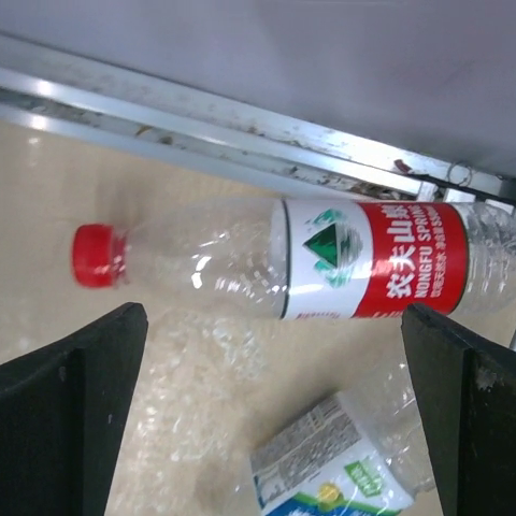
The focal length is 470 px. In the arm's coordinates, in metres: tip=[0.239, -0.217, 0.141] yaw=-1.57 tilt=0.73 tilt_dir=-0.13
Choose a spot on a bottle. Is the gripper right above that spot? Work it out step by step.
Bottle: pixel (284, 258)
Going straight down, the gripper lands at: (257, 272)
Error right in the picture ≈ 0.012 m
Error up in the picture ≈ 0.007 m
Picture right, in the arm's axes = (cos(yaw), sin(yaw)) = (cos(-1.57), sin(-1.57)) = (0.001, -1.000)
Picture up, in the arm's axes = (-sin(yaw), cos(yaw)) = (1.000, 0.001)
Move = error right × picture right + error up × picture up = 0.012 × (0.001, -1.000) + 0.007 × (1.000, 0.001) = (0.007, -0.012) m
Goal = tip + move = (0.239, -0.217) + (0.007, -0.012) = (0.246, -0.229) m
Length of the move = √(0.007² + (-0.012)²) = 0.014 m
Lined up (within 0.02 m)? 0.014 < 0.02, so yes
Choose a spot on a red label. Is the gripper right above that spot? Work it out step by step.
Red label: pixel (419, 266)
Going straight down, the gripper lands at: (257, 272)
Error right in the picture ≈ 0.078 m
Error up in the picture ≈ 0.002 m
Picture right, in the arm's axes = (cos(yaw), sin(yaw)) = (cos(-1.57), sin(-1.57)) = (0.001, -1.000)
Picture up, in the arm's axes = (-sin(yaw), cos(yaw)) = (1.000, 0.001)
Move = error right × picture right + error up × picture up = 0.078 × (0.001, -1.000) + 0.002 × (1.000, 0.001) = (0.002, -0.078) m
Goal = tip + move = (0.239, -0.217) + (0.002, -0.078) = (0.241, -0.295) m
Length of the move = √(0.002² + (-0.078)²) = 0.078 m
Lined up (within 0.02 m)? 0.078 ≥ 0.02, so no
